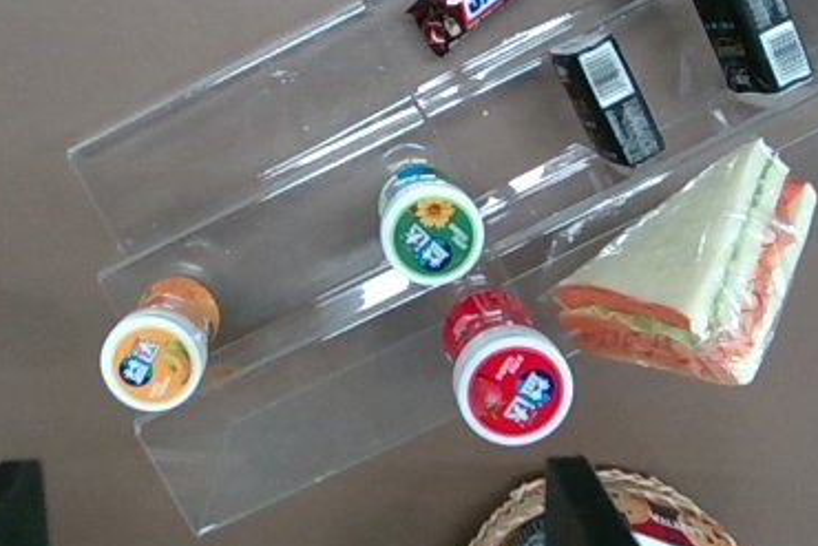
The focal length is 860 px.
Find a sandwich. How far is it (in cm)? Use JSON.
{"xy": [684, 292], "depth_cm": 38.1}
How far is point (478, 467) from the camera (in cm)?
64.9
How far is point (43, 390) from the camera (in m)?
0.639
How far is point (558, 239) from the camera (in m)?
0.493
